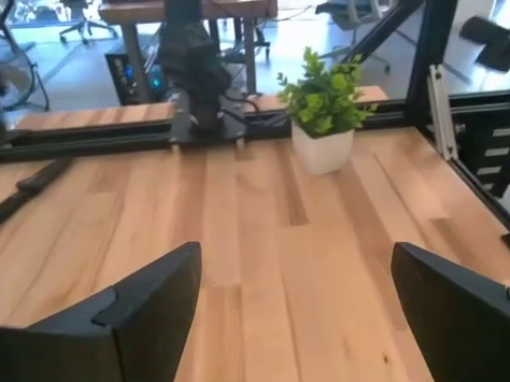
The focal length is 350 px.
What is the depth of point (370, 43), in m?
0.51
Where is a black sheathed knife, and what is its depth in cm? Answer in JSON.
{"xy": [30, 186], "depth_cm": 49.4}
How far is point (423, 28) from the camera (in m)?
0.51
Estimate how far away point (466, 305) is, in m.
0.07
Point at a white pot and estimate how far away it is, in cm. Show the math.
Position in the image: (323, 152)
Endpoints: (294, 148), (350, 154)
Size in the image = √((350 - 294)² + (154 - 148)²) = 56 px
Actual size ≈ 8.2 cm
Depth = focal length × actual size / size in the image = 350 × 8.2 / 56 = 51.2 cm
